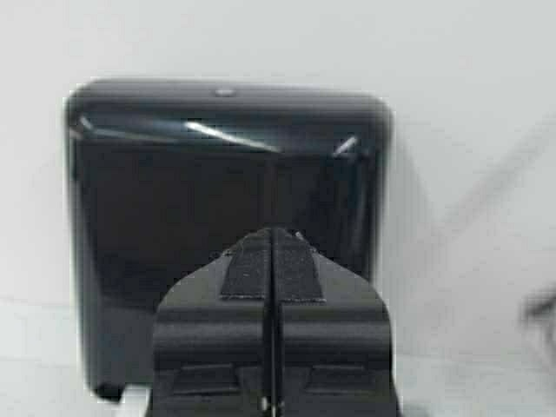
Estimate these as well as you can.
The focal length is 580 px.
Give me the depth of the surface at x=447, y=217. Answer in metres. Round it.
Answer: The depth is 0.65 m.
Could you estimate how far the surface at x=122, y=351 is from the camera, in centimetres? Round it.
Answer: The camera is 57 cm from the surface at x=122, y=351.
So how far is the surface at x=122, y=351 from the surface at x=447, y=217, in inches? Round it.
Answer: roughly 15 in
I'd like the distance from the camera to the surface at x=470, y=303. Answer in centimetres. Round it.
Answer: Somewhere near 69 cm.
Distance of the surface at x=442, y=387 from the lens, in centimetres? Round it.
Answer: The depth is 72 cm.
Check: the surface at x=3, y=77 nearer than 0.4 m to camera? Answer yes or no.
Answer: No.
